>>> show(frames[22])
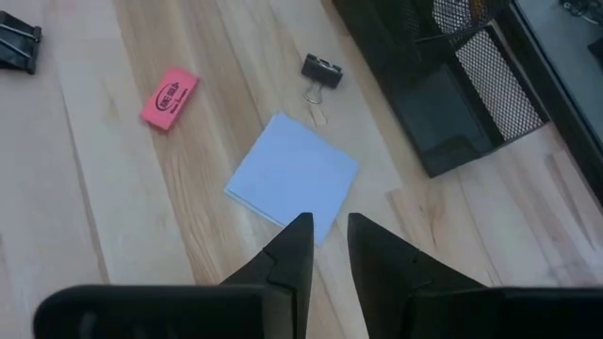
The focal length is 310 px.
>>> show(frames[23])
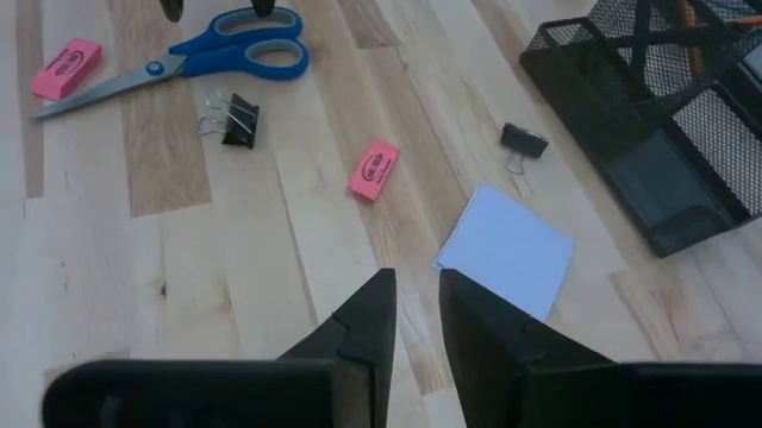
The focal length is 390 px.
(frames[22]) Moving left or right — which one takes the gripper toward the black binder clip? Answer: Left
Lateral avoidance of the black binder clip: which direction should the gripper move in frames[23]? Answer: Right
